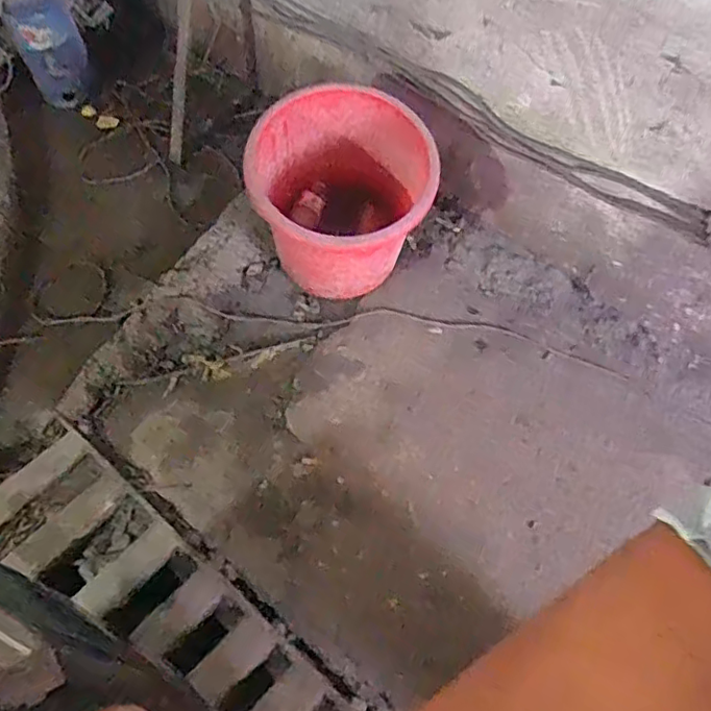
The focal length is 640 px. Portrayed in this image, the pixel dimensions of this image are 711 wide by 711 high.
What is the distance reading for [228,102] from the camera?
1768 millimetres

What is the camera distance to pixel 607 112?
46.04 inches

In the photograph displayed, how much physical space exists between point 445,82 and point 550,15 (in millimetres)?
303

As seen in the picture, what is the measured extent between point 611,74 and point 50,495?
1311 mm

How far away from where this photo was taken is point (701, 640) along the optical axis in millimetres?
237

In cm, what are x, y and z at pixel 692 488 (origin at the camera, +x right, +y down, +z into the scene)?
(66.7, 26.3, 125.8)

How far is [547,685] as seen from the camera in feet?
0.790

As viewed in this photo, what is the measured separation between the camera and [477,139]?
142.0 centimetres

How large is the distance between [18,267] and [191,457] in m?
0.631

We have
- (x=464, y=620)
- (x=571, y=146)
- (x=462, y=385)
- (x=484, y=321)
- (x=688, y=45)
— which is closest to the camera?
(x=688, y=45)

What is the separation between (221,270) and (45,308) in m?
0.409

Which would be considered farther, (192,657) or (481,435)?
(481,435)

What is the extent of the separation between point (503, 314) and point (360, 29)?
2.440ft

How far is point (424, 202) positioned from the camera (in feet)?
4.955

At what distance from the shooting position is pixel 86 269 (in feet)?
5.161

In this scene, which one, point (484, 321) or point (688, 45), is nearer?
point (688, 45)

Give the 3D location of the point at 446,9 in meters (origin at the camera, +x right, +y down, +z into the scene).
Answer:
(0.181, -0.684, 1.259)

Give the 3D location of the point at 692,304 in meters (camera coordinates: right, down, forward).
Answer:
(0.705, -0.106, 1.329)

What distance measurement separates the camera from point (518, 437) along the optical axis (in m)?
1.342

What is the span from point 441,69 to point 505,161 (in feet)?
0.784

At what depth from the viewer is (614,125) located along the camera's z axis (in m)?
1.176

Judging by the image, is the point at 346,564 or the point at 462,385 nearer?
the point at 346,564

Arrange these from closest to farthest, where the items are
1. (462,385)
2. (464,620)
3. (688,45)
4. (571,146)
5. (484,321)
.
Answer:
(688,45) → (464,620) → (571,146) → (462,385) → (484,321)
